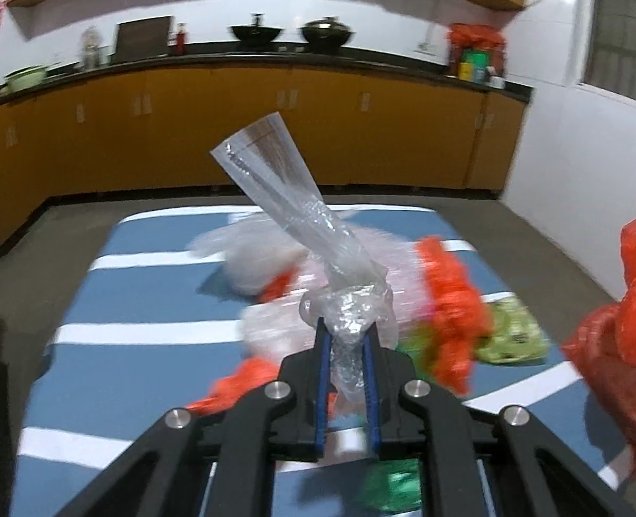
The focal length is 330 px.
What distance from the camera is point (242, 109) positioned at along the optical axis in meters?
1.487

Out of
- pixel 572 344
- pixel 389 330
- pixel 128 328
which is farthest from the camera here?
pixel 572 344

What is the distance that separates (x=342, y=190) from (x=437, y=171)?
23.93 inches

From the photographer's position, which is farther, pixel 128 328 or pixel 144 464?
pixel 128 328

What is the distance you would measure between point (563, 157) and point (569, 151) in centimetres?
6.6

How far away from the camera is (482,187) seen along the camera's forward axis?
1.965 metres

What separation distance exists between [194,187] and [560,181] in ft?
7.070

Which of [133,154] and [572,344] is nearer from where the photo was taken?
[572,344]

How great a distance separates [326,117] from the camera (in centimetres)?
158.1

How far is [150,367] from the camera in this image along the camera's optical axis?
0.257 meters

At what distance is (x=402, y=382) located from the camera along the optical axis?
0.082 metres

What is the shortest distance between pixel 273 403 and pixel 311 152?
1.717m

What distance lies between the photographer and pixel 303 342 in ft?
0.754

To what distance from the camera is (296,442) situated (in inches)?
2.56

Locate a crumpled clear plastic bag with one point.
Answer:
[306,242]

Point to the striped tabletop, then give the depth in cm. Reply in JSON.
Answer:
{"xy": [138, 327], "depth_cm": 29.4}

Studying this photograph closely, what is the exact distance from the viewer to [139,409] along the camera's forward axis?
0.716 feet

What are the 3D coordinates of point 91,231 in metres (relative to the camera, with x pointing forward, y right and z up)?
(1.357, -1.158, 0.130)

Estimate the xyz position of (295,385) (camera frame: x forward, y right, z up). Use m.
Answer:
(0.084, -0.007, -0.035)
